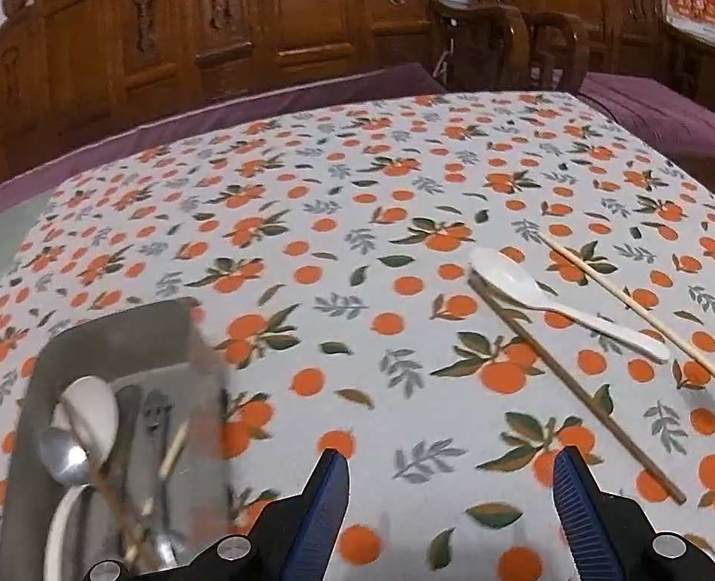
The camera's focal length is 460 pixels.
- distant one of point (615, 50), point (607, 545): point (615, 50)
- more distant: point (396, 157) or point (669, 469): point (396, 157)
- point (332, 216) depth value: 41.5 centimeters
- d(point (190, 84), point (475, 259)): 114.9 centimeters
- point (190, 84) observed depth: 114.6 centimeters
